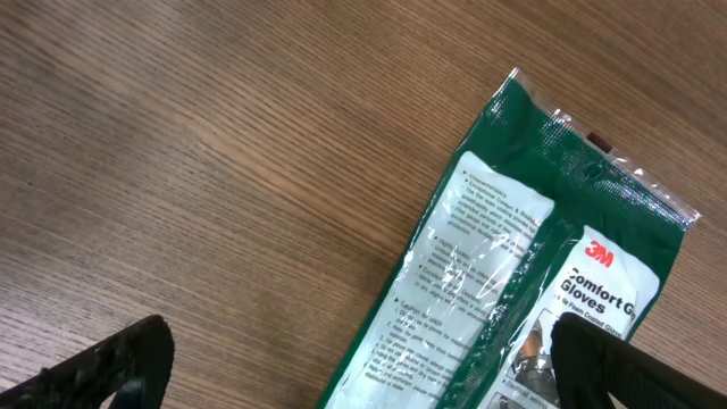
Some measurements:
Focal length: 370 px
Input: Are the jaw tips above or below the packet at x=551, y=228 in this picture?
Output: In the picture, the jaw tips are below the packet at x=551, y=228.
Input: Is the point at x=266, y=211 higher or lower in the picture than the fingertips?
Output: The point at x=266, y=211 is higher in the picture.
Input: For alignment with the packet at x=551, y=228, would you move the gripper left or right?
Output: To center on the packet at x=551, y=228, the arm must translate right.
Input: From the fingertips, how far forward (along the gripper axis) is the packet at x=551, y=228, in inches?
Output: Ignoring sideways offset, the packet at x=551, y=228 is ahead of the fingertips along the gripper's pointing direction by 3.4 inches.
